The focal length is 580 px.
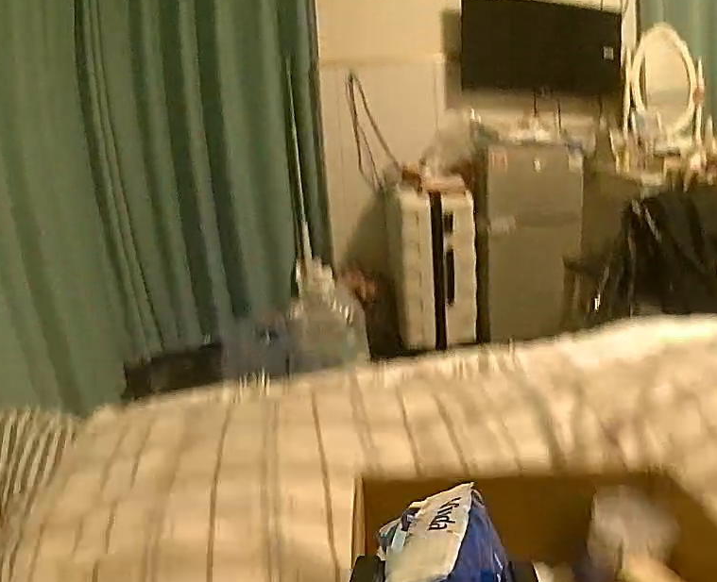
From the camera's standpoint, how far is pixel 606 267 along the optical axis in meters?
1.633

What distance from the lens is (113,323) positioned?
7.307 feet

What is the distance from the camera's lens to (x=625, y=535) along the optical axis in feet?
1.021

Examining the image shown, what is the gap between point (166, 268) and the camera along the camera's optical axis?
2384 mm

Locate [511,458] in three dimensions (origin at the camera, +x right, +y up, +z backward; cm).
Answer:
(13.7, -14.9, -49.3)

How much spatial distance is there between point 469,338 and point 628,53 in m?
1.522

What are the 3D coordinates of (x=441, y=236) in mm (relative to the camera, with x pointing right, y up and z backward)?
(284, 195, -2023)

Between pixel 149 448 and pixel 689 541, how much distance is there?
0.494m

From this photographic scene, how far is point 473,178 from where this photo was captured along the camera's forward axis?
2.142 metres

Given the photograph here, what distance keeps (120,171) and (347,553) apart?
2.173m

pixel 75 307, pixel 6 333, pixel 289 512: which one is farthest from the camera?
pixel 75 307

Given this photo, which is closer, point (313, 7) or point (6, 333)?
point (6, 333)

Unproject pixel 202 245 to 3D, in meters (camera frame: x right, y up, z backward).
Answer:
(-0.649, 0.207, -2.378)

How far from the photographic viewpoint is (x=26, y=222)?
4.926ft

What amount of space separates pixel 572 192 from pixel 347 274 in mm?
923

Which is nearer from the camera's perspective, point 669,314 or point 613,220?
point 669,314

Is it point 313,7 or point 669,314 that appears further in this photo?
point 313,7

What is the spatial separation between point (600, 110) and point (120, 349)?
2.277m

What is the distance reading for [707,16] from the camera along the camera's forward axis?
2.260m

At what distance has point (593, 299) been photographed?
4.937 feet

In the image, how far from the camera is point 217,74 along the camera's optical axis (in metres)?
2.184

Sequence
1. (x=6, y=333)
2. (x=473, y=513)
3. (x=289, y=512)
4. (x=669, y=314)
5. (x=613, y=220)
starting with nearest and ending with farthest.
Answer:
(x=473, y=513) < (x=289, y=512) < (x=6, y=333) < (x=669, y=314) < (x=613, y=220)

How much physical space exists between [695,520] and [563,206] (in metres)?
1.961
